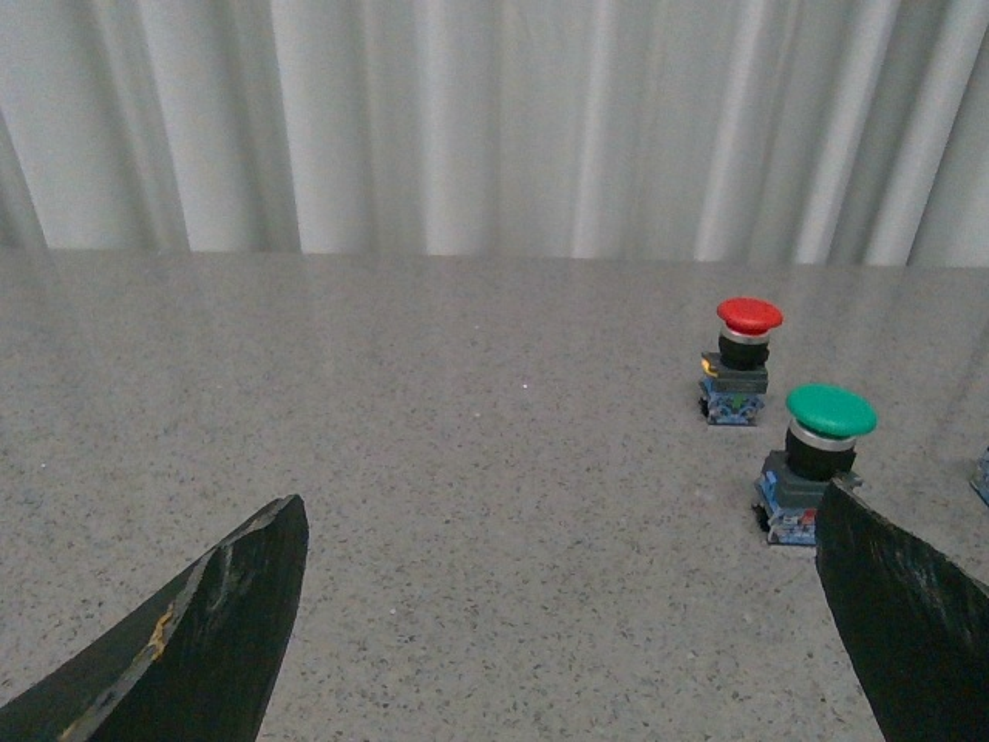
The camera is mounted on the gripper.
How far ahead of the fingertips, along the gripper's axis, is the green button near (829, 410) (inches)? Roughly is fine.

That'd be 6 in.

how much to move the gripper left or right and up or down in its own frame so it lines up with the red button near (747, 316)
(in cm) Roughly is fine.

You'd move 14 cm right and 8 cm down.

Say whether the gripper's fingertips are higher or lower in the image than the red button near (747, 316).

In the image, the gripper's fingertips appear lower than the red button near (747, 316).

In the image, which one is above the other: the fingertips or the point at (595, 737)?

The fingertips appear above the point at (595, 737) in the image.

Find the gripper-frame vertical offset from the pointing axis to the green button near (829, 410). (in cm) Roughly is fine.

It's 8 cm down.

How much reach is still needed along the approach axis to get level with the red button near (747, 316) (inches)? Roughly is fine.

10 in.

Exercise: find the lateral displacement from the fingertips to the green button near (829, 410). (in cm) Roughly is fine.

Estimate: 14 cm right.

